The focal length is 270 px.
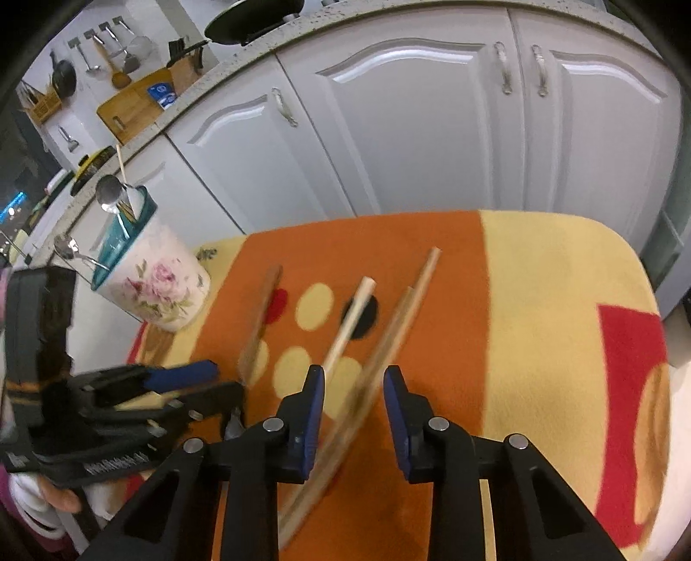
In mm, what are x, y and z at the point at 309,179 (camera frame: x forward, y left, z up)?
(632, 99, 329)

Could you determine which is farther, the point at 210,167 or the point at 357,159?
the point at 210,167

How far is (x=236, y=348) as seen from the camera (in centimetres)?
21.5

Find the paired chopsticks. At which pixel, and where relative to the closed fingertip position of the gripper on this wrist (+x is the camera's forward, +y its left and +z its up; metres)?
(383, 344), offset (0.036, -0.021, 0.013)

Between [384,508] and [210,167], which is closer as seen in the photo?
[384,508]

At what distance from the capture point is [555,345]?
12.4 cm

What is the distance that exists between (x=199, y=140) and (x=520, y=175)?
82.0 centimetres

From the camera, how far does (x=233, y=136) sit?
537mm

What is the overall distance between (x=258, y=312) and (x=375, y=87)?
465 mm

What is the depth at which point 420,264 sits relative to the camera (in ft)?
0.630

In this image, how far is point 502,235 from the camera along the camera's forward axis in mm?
178

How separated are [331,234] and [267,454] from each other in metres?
0.213

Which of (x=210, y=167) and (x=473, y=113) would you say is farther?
(x=210, y=167)

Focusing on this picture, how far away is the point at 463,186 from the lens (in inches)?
20.51

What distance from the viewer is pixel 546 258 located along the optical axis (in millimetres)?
154

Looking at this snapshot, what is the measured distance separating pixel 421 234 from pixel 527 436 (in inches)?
6.63

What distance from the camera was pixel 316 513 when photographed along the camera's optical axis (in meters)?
0.122

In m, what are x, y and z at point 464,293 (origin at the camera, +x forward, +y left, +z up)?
(0.166, -0.078, 0.009)
